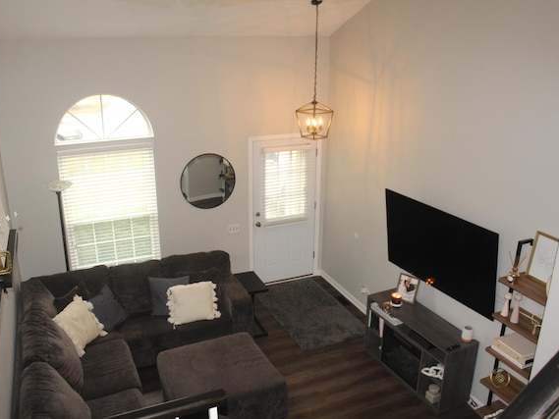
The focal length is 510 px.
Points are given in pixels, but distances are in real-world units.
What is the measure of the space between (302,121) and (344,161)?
77cm

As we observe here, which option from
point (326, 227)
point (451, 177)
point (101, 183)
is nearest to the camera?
point (451, 177)

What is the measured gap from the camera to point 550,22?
147 inches

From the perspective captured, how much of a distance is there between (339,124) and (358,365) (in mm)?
3004

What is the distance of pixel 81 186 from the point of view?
590cm

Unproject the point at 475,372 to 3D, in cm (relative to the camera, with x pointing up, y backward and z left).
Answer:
(-154, -489, -185)

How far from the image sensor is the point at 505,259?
14.3 ft

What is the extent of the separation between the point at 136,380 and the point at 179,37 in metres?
3.73

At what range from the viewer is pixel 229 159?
6.53m

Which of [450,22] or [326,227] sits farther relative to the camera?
[326,227]

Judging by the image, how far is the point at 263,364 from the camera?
4.73 m

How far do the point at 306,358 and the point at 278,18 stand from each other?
3.80 m

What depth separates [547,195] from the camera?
3.91m

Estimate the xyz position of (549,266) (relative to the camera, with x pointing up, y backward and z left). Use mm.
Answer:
(-431, -3912, -2041)

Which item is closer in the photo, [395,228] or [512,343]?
[512,343]

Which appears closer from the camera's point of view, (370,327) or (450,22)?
(450,22)

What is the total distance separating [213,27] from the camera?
5692mm

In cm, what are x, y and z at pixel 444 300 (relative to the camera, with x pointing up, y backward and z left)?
(-91, -515, -165)

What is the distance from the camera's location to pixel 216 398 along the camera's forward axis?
5.91 ft

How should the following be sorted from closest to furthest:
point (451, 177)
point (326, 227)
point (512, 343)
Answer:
point (512, 343) → point (451, 177) → point (326, 227)

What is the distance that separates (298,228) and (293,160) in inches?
39.1

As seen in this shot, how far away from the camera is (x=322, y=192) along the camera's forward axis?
23.7 feet

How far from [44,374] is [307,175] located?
14.1 ft
